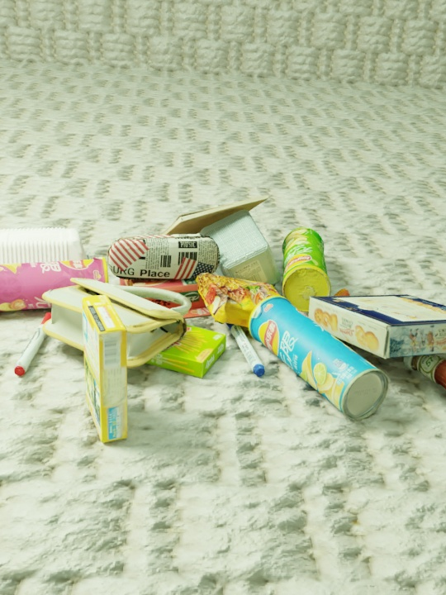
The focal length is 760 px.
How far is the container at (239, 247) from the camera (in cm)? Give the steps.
Opposite edges: (235, 212), (273, 284)
Physical size across the view ≈ 12.7 cm
Size in the image = sqrt((273 - 235)^2 + (284 - 212)^2) = 81 px
Distance from the camera = focal length * physical size / size in the image = 760 * 12.7 / 81 = 119.2 cm
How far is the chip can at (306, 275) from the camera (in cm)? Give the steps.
Opposite edges: (293, 229), (308, 311)
Physical size across the view ≈ 13.2 cm
Size in the image = sqrt((308 - 293)^2 + (311 - 229)^2) = 83 px
Distance from the camera = focal length * physical size / size in the image = 760 * 13.2 / 83 = 120.9 cm
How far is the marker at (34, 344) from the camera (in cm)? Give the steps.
Opposite edges: (50, 313), (15, 373)
Physical size across the view ≈ 9.2 cm
Size in the image = sqrt((50 - 15)^2 + (373 - 313)^2) = 69 px
Distance from the camera = focal length * physical size / size in the image = 760 * 9.2 / 69 = 101.3 cm
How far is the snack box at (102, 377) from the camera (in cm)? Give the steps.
Opposite edges: (101, 294), (106, 442)
Physical size across the view ≈ 16.3 cm
Size in the image = sqrt((106 - 101)^2 + (442 - 294)^2) = 148 px
Distance from the camera = focal length * physical size / size in the image = 760 * 16.3 / 148 = 83.7 cm
